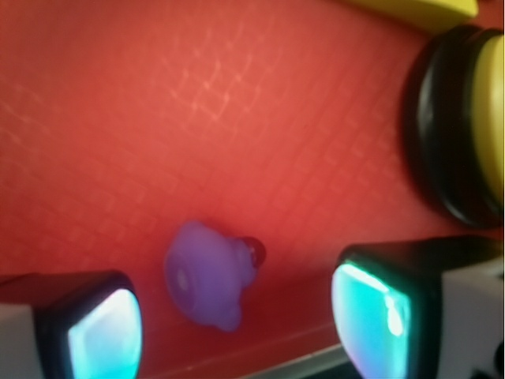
How far should the jaws open to grab the purple toy at (x=207, y=273), in mm? Tell me briefly.
About 27 millimetres.

Checking: how far is the purple toy at (x=207, y=273) from my camera right now, in mm? Tell me briefly.
That's 74 millimetres.

